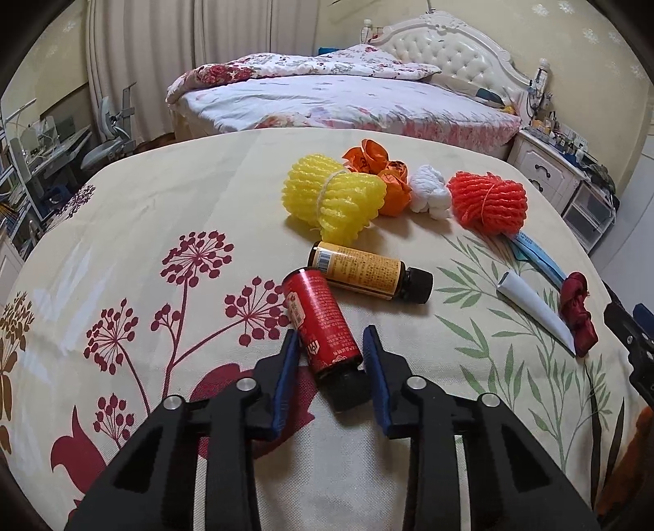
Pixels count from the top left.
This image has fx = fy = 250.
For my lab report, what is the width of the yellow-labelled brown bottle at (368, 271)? 2.3cm
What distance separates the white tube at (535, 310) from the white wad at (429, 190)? 12.4cm
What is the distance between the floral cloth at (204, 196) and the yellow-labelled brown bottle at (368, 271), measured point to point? 17.1cm
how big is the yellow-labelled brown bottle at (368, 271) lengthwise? 7.2cm
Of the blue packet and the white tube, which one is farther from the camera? The blue packet
